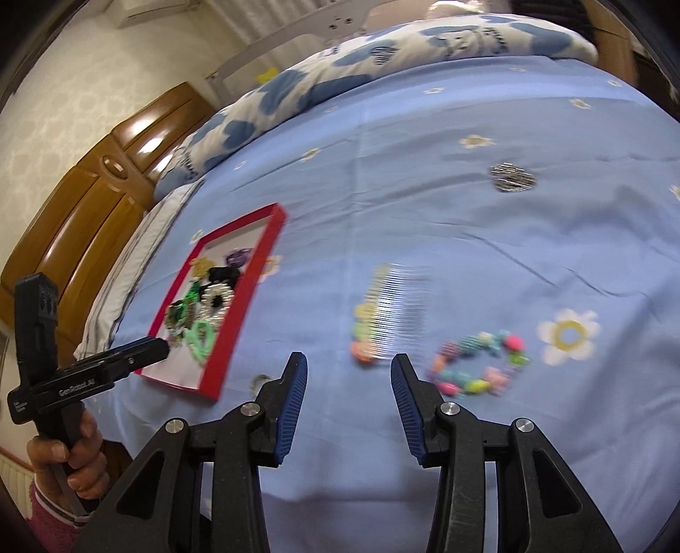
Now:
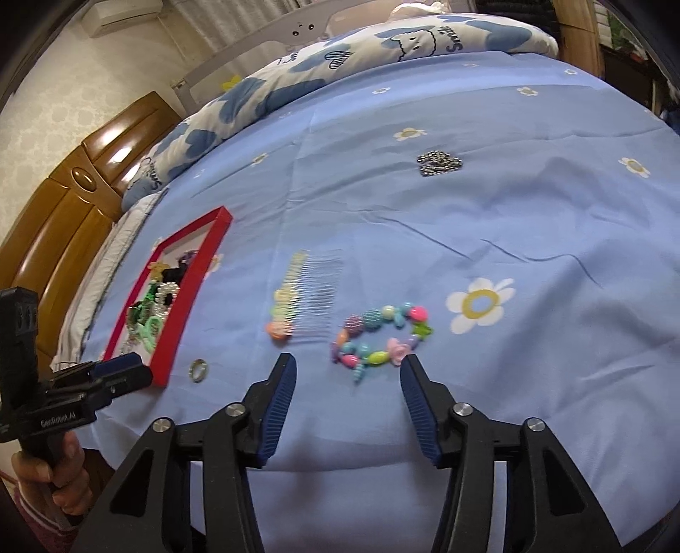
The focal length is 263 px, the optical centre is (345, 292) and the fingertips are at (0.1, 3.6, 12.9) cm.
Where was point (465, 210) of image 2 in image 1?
[546, 234]
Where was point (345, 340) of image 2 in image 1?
[442, 367]
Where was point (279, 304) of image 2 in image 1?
[362, 322]
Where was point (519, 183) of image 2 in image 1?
[592, 210]
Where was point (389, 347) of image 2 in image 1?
[487, 376]
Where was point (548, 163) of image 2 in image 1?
[616, 190]
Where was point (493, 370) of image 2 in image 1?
[581, 403]
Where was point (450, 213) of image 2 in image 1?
[532, 236]
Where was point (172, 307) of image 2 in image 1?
[226, 312]
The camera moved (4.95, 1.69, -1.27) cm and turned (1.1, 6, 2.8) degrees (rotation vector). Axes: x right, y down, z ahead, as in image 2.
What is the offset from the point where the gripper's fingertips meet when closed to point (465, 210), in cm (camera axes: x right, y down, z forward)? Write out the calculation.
Match in image 1: (546, 234)
Lens distortion: too large to triangulate
Estimated depth ~ 20.6 cm
Right of the camera ~ 10.6 cm
Down from the camera ~ -7.2 cm
From the fingertips = (right, down, depth) - fingertips = (10.6, -7.2, 20.6) - (0.1, 3.6, 12.9) = (10.5, -10.8, 7.7) cm
Is that point where the fingertips would close? no
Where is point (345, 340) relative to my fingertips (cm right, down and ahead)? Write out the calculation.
Match in image 1: (442, 367)
Lens distortion: too large to triangulate
Estimated depth ~ 17.8 cm
Right of the camera = (x - centre x) * depth / focal length = (345 - 345) * 17.8 / 263 = 0.0 cm
Down from the camera = (y - centre y) * depth / focal length = (340 - 292) * 17.8 / 263 = 3.2 cm
From the fingertips = (right, down, depth) - fingertips = (0.0, 3.2, 17.8) - (0.1, 3.6, 12.9) = (-0.1, -0.4, 4.9) cm
Is that point where the fingertips would close? no
